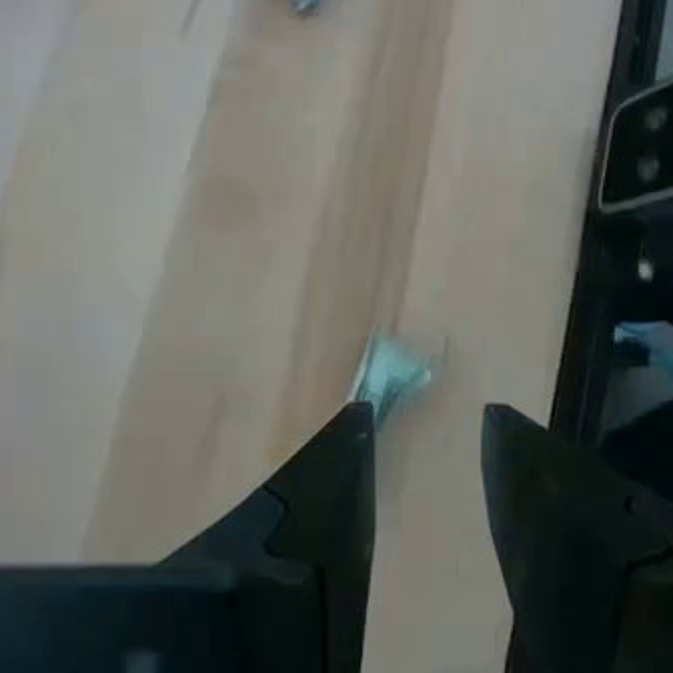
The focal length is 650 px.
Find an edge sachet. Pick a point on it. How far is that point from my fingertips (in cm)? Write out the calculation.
Where the fingertips would meet: pixel (432, 432), depth ≈ 11.0 cm
Edge sachet: pixel (393, 375), depth ≈ 20.7 cm
Forward = object depth − fingertip depth = 20.7 − 11.0 = 9.7 cm
Right of the fingertips ≈ -0.3 cm
Down from the fingertips ≈ -0.1 cm
Total distance = √(forward² + right² + down²) = √(9.7² + (-0.3)² + (-0.1)²) = 9.7 cm
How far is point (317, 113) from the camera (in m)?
0.21
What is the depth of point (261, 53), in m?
0.21
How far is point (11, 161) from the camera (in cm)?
18.2
